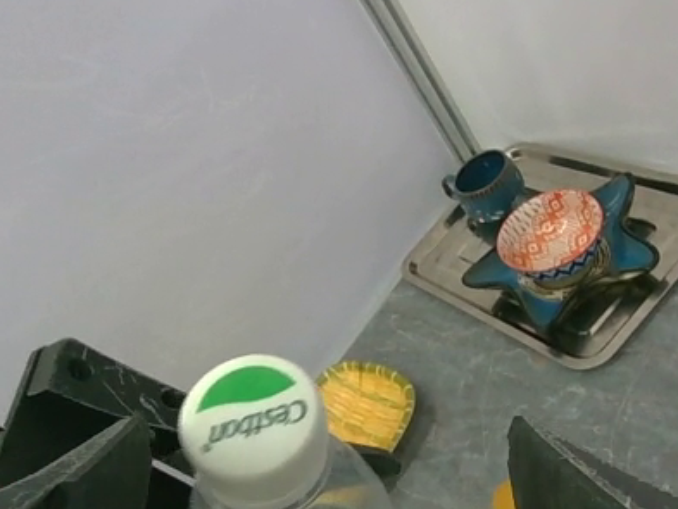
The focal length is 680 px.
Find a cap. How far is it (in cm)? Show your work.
Position in the image: (251, 427)
Edge pixels: (187, 455), (325, 414)
Size in the image = √((325 − 187)² + (455 − 414)²) = 144 px
Real size ≈ 3.1 cm
Depth = focal length × real size ÷ size in the image = 680 × 3.1 ÷ 144 = 14.6 cm
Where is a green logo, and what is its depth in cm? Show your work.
Position in the image: (251, 383)
Edge pixels: (206, 393), (289, 376)
Size in the image = √((289 − 206)² + (393 − 376)²) = 85 px
Real size ≈ 1.9 cm
Depth = focal length × real size ÷ size in the image = 680 × 1.9 ÷ 85 = 15.2 cm
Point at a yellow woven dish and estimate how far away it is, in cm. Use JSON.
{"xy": [370, 397], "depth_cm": 81.8}
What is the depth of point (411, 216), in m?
1.002
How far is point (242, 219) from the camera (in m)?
0.841
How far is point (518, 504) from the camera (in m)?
0.140
